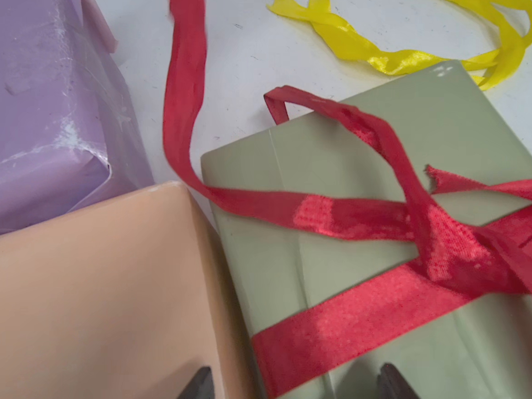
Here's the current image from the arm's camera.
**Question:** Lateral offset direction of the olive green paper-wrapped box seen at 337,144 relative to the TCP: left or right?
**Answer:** right

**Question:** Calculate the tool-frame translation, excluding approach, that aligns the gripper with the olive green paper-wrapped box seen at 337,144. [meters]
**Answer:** right by 0.028 m / up by 0.046 m

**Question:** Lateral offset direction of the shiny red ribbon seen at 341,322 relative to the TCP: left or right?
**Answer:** right

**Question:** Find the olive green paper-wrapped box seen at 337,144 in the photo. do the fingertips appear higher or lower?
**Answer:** lower

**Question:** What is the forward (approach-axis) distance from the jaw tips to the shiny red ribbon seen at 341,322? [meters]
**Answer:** around 0.008 m

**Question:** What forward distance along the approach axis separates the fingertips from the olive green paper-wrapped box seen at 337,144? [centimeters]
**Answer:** around 6.4 cm

